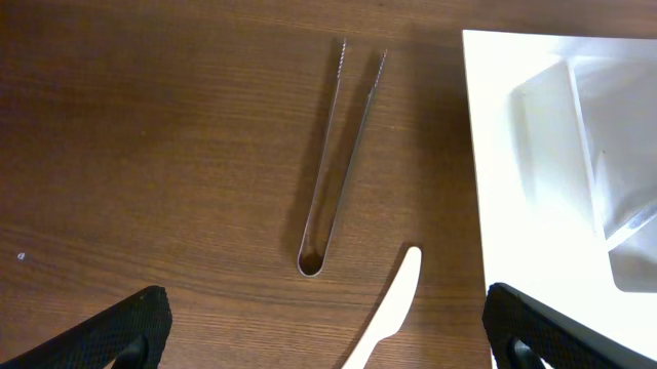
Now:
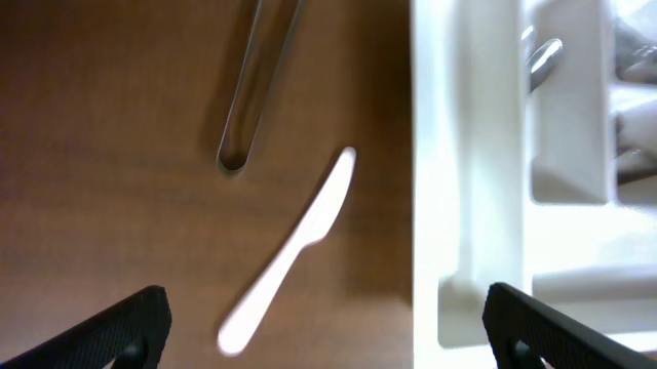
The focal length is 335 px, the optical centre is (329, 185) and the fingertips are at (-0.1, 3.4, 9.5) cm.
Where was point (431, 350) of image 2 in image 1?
out of view
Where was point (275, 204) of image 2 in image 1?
[350, 299]
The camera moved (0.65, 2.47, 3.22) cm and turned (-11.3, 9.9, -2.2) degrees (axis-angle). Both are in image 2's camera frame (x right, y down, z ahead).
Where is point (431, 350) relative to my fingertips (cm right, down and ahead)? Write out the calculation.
In image 1: out of view, so can't triangulate
Depth ≈ 22.6 cm
Right of the camera ≈ 7.0 cm
Down from the camera ≈ 11.3 cm
From the fingertips = (right, down, depth) − fingertips = (7.0, 11.3, 22.6) − (-0.1, 3.4, 9.5) = (7.1, 7.9, 13.1) cm
Would closing now pinch that exact spot? no
